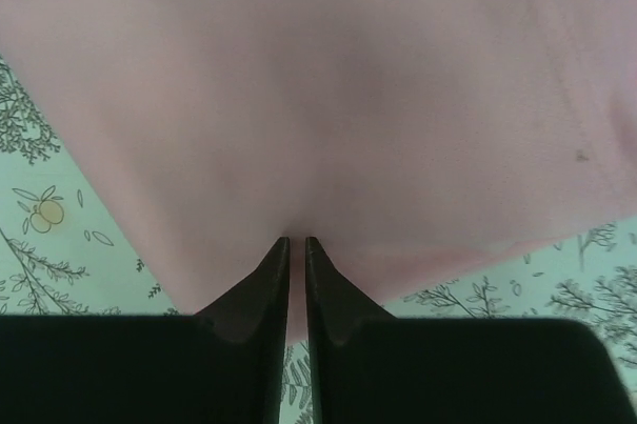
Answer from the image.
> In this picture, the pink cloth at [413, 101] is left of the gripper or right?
right
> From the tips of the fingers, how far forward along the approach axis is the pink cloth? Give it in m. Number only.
0.029
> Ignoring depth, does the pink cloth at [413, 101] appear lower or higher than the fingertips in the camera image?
higher
